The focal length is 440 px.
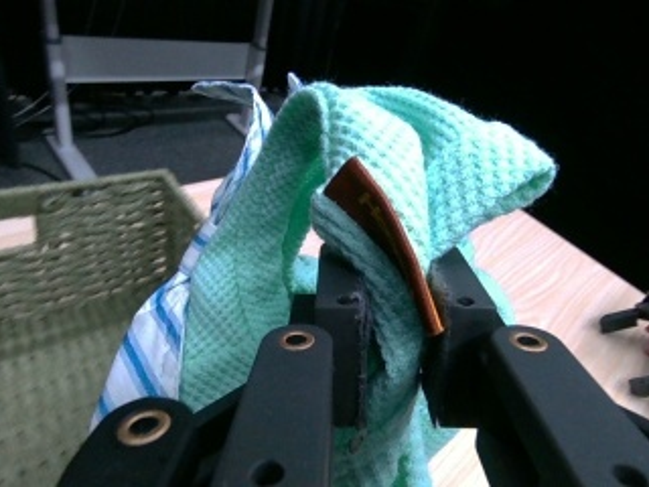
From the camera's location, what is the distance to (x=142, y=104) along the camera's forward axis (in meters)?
2.044

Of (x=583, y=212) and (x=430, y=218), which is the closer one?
(x=430, y=218)

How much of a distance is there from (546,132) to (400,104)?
1.377 meters

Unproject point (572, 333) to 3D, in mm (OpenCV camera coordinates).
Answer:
(286, 104, 489)

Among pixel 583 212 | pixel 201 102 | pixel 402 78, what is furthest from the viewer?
pixel 201 102

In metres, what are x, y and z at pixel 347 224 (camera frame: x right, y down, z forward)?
(0.005, -0.004, 0.090)

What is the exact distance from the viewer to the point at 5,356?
1.031ft

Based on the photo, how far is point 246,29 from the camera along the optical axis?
199.9 centimetres

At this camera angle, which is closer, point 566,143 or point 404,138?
point 404,138

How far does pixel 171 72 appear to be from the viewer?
5.693 ft

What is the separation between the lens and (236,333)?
0.130 meters

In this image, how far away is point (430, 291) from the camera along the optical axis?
86mm

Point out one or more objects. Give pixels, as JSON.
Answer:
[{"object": "blue-and-white striped cloth", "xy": [171, 313]}, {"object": "green cloth", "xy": [398, 199]}]

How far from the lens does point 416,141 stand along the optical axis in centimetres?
9.5

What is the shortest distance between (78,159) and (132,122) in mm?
422

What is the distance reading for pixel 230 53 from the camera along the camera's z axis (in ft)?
6.048

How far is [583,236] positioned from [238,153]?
1385 mm
